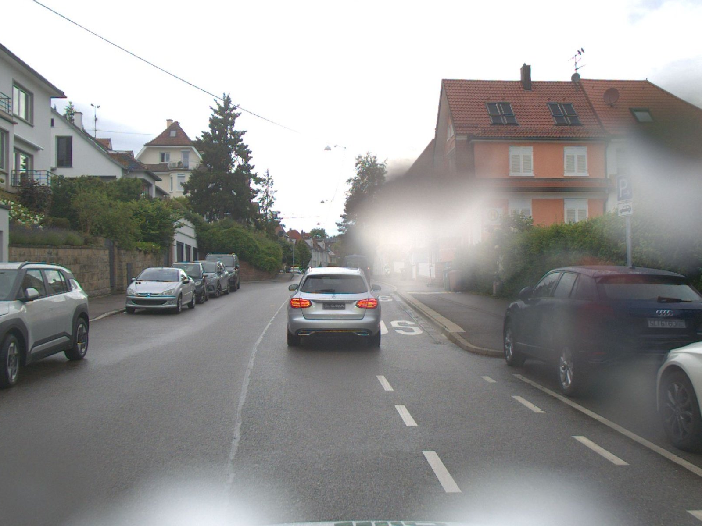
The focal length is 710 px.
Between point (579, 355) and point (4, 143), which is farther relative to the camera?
point (4, 143)

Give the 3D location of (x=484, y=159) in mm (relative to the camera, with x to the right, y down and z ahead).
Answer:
(7994, -5916, 42452)

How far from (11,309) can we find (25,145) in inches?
1173

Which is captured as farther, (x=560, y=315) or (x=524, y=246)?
(x=524, y=246)

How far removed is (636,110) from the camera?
148 ft

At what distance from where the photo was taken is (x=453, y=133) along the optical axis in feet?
155

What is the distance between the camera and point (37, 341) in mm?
10044

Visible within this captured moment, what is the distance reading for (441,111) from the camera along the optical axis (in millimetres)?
48295

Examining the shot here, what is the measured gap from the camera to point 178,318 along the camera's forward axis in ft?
66.1

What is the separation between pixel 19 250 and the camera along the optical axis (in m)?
20.6

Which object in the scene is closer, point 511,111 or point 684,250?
point 684,250

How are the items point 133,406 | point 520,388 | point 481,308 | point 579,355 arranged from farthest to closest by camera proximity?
1. point 481,308
2. point 520,388
3. point 579,355
4. point 133,406

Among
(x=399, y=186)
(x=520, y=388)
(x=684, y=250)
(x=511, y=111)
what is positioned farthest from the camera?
(x=399, y=186)

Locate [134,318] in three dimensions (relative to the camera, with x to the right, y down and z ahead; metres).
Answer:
(-6.26, 1.52, 20.52)

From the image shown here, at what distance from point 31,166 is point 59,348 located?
29376 millimetres

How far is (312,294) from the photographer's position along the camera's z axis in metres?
12.3

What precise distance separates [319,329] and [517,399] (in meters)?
4.79

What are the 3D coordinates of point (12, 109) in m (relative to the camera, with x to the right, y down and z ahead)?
(-16.41, -7.11, 34.37)

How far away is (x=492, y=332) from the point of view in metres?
14.8

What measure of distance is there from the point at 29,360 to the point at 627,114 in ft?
140

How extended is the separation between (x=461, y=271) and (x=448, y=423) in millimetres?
25776

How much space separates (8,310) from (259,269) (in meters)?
44.9

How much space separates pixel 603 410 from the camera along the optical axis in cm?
751
